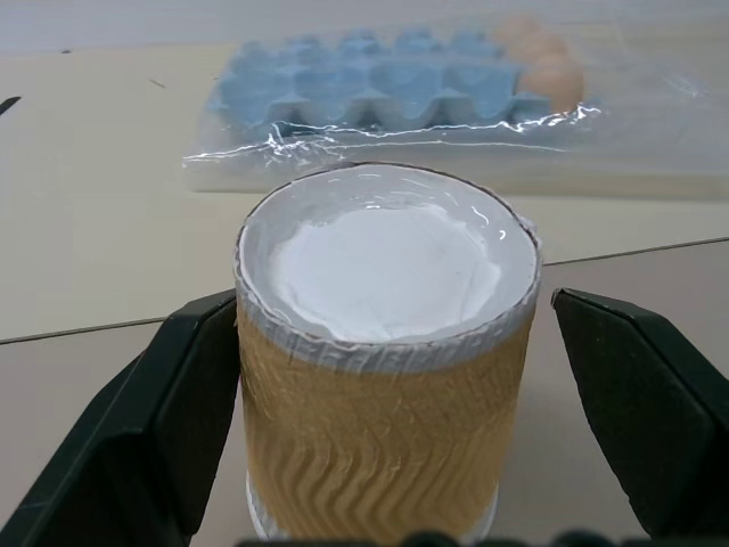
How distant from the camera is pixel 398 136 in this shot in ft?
0.814

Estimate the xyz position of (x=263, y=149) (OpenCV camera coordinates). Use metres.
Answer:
(-0.054, -0.067, 0.242)

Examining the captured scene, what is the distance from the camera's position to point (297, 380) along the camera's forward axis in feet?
0.220

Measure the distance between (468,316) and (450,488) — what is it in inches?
1.21

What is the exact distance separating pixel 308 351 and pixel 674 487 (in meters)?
0.056

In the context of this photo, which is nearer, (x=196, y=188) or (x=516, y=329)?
(x=516, y=329)

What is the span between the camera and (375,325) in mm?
67

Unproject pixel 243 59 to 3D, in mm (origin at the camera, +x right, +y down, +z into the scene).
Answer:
(-78, -139, 289)

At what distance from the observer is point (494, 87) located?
0.267 m

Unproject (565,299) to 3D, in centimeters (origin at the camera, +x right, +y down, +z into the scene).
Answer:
(4.3, 0.5, 9.7)

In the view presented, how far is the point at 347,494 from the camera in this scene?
0.241 feet

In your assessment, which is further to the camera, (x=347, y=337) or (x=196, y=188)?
(x=196, y=188)

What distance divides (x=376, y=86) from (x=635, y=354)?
0.229m

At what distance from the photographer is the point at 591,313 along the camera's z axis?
0.282 ft

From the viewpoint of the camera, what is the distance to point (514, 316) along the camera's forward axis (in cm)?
7.1

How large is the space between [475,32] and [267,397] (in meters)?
0.370

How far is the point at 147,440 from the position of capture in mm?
58

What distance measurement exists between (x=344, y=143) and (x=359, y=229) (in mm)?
169

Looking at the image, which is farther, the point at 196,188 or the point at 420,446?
the point at 196,188

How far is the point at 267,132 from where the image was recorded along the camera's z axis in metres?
0.248
